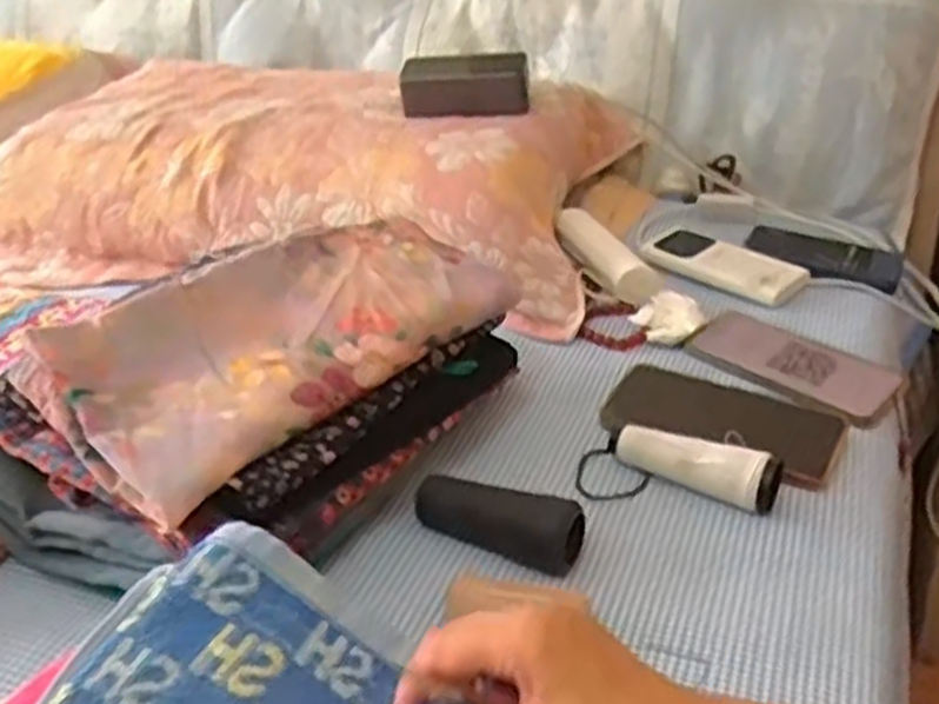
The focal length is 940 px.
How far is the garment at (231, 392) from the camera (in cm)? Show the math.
Opposite edges: (81, 461), (425, 232)
True size ~ 27.3 cm
Size in the image = sqrt((425 - 81)**2 + (461 - 232)**2) = 413 px
Depth = focal length * true size / size in the image = 940 * 27.3 / 413 = 62.1 cm
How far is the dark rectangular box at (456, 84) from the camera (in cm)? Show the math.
Opposite edges: (399, 87), (528, 82)
True size ~ 13.5 cm
Size in the image = sqrt((528 - 399)**2 + (87 - 82)**2) = 129 px
Depth = focal length * true size / size in the image = 940 * 13.5 / 129 = 98.4 cm
